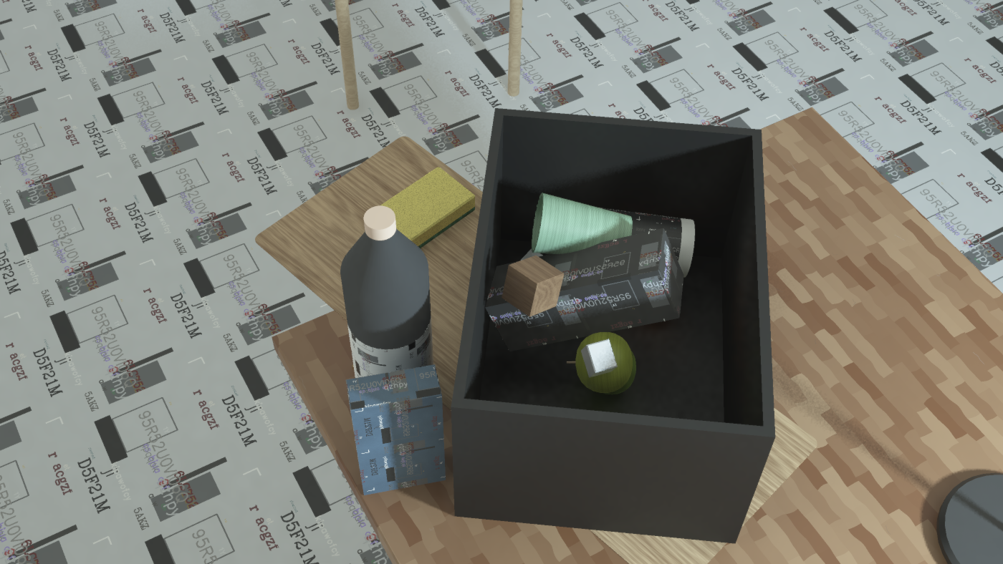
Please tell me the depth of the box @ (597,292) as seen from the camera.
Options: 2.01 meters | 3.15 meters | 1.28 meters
1.28 meters
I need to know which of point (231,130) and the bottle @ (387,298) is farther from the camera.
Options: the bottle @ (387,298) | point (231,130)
point (231,130)
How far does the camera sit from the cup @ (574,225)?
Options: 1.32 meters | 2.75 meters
1.32 meters
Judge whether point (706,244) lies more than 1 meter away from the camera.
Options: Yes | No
Yes
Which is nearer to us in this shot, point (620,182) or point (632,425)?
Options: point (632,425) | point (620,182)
point (632,425)
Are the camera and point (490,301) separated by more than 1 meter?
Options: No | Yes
Yes
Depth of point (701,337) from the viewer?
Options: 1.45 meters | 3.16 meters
1.45 meters
